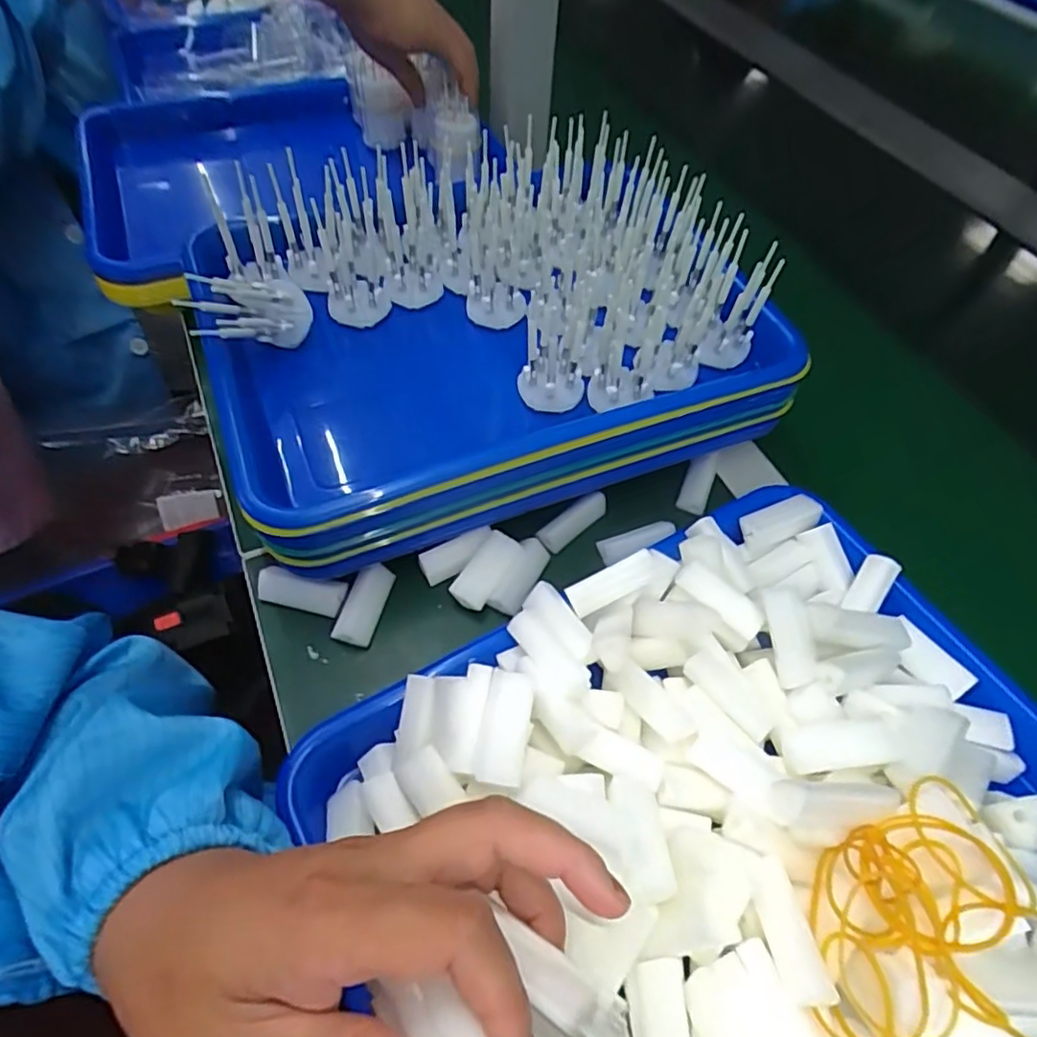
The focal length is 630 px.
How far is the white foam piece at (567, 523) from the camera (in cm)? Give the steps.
Edges: (543, 545), (605, 495)
True size ≈ 4.9 cm
Size in the image = sqrt((605 - 543)^2 + (545 - 495)^2) = 80 px
Distance = focal length * true size / size in the image = 630 * 4.9 / 80 = 38.6 cm
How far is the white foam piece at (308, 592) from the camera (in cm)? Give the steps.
Edges: (257, 581), (344, 601)
True size ≈ 4.9 cm
Size in the image = sqrt((344 - 257)^2 + (601 - 581)^2) = 89 px
Distance = focal length * true size / size in the image = 630 * 4.9 / 89 = 34.7 cm
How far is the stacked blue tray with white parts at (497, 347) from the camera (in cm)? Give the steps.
Edges: (214, 435), (776, 244)
True size ≈ 36.8 cm
Size in the image = sqrt((776 - 214)^2 + (435 - 244)^2) = 594 px
Distance = focal length * true size / size in the image = 630 * 36.8 / 594 = 39.0 cm
